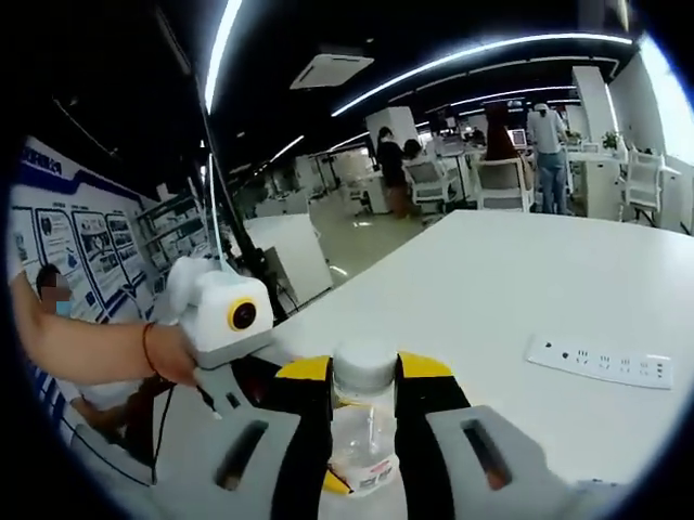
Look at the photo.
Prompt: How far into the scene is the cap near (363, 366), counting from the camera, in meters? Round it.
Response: 0.1 meters.

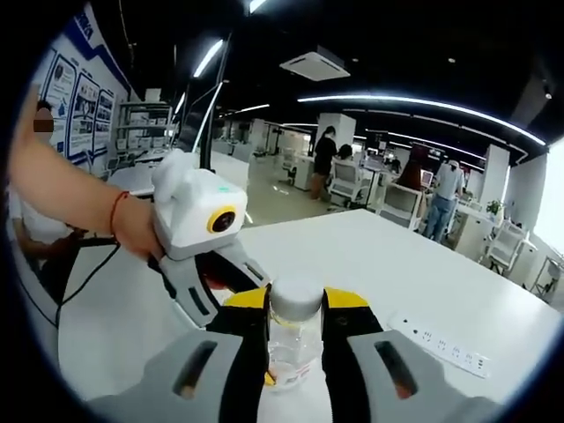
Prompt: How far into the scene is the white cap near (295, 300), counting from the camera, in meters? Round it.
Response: 0.1 meters.

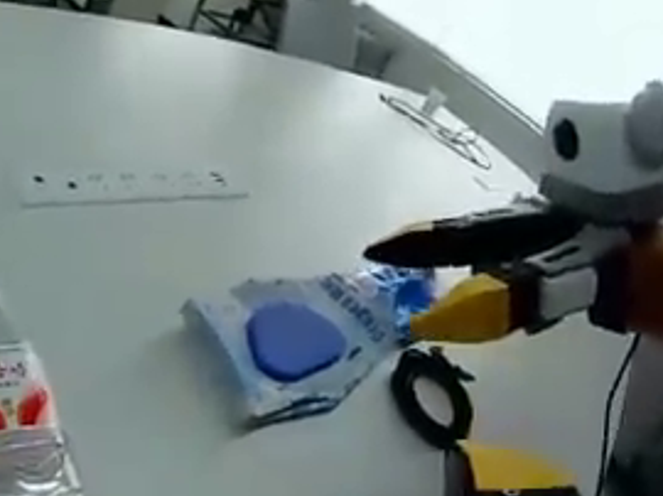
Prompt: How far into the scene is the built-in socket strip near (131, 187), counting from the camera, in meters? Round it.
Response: 0.5 meters.

